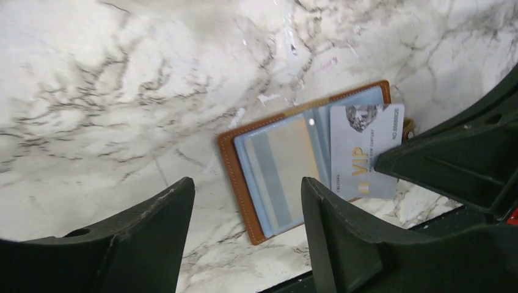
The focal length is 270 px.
Should the camera pan right to bring the grey-white VIP credit card at (366, 125) to the centre of the shot?
Answer: yes
Moving sideways at a steady speed, the grey-white VIP credit card at (366, 125) would exit the picture quickest by heading which way, right or left?
Answer: right
